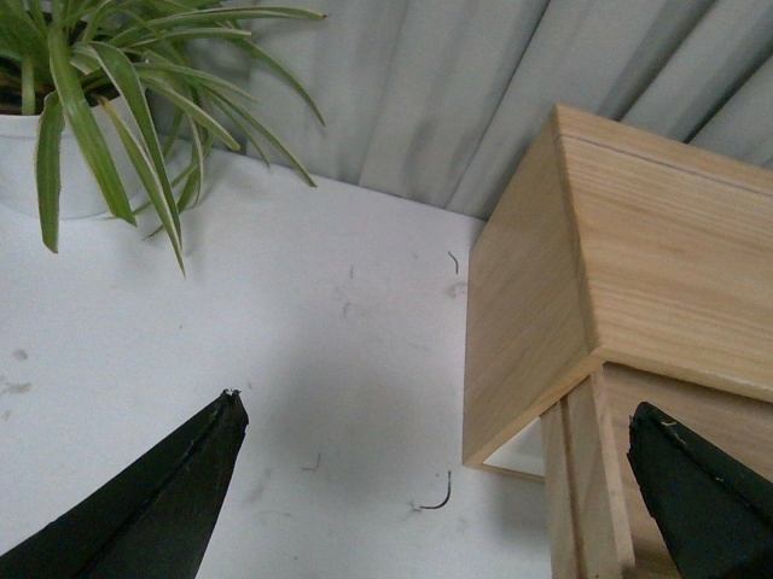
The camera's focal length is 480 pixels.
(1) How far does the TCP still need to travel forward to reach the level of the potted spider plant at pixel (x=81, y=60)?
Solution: The potted spider plant at pixel (x=81, y=60): 12.5 inches.
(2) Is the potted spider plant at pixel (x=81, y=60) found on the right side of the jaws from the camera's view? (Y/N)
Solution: N
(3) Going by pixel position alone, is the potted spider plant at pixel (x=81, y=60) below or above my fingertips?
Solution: The potted spider plant at pixel (x=81, y=60) appears above the fingertips in the picture.
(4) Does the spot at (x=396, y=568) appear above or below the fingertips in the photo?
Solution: In the photo, the spot at (x=396, y=568) is below the fingertips.
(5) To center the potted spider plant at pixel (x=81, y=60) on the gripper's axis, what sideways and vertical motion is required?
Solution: It's 9.2 inches left and 1.7 inches up in the gripper's frame.
